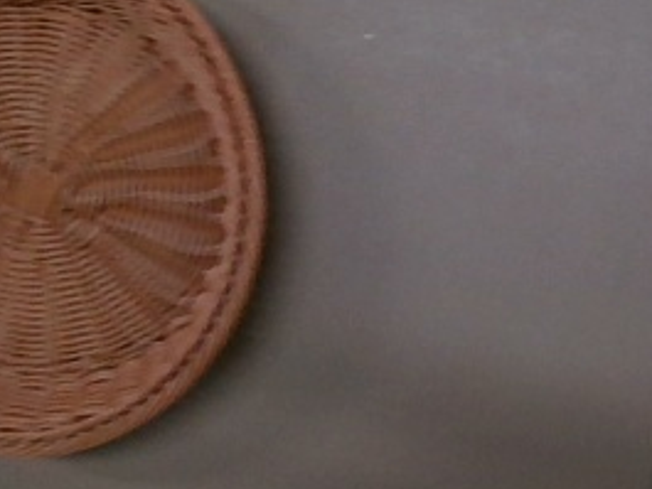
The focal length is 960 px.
How far away does the point at (340, 445) sit from the point where this was shot, in cm? Reply in plain English.

That's 57.6 centimeters.

what's the real distance the basket at pixel (11, 185) to the point at (576, 423)
Report lengths in cm. Reply in plain English.

It's about 36.0 centimeters.

What's the distance between the point at (503, 74) and the point at (493, 70), in cm? Reply in plain English.

I get 0.6 centimeters.

How far is the point at (493, 70) from me, looking through this camera, in cm? Reply in plain English.

Around 54.1 centimeters.

